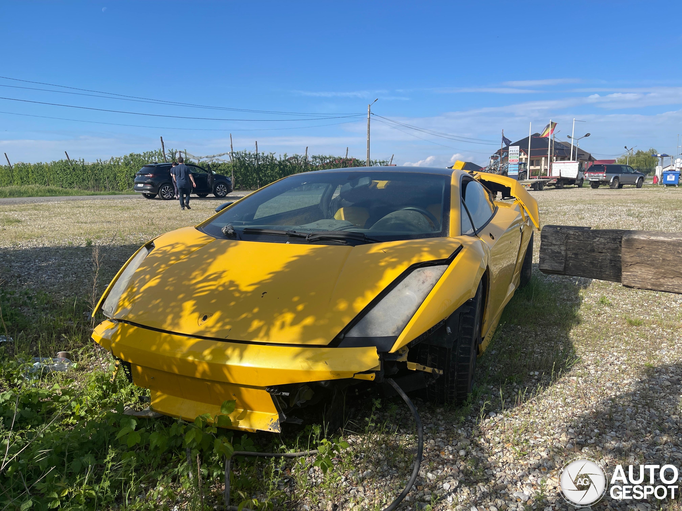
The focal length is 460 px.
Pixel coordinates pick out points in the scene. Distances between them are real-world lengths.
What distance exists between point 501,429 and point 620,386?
3.40 feet

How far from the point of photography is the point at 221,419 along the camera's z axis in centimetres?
190

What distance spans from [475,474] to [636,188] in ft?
126

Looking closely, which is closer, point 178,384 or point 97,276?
point 178,384

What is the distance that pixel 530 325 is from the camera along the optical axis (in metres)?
3.99

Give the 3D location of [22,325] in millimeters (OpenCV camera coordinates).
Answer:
(-2557, 561, 3678)

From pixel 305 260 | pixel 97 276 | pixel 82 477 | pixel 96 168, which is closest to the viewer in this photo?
pixel 82 477

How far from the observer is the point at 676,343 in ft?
11.8

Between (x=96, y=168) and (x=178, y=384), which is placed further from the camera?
(x=96, y=168)

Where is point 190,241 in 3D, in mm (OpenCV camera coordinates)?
(-943, -86, 2881)

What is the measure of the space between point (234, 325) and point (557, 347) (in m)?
2.63

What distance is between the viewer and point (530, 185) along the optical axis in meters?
32.2

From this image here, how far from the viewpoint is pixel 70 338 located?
3568 millimetres

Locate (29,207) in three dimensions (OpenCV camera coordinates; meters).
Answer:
(-9.64, -1.49, 14.21)

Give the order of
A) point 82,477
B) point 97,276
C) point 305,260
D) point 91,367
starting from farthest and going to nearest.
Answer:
point 97,276 → point 91,367 → point 305,260 → point 82,477

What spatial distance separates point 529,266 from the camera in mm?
5043

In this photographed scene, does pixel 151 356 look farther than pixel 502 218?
No

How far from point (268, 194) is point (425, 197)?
1182 mm

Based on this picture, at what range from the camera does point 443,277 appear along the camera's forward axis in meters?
2.19

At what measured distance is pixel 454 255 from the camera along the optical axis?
7.74 ft

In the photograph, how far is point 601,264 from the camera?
86.6 inches

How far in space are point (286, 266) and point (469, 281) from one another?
926mm

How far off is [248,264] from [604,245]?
1767mm
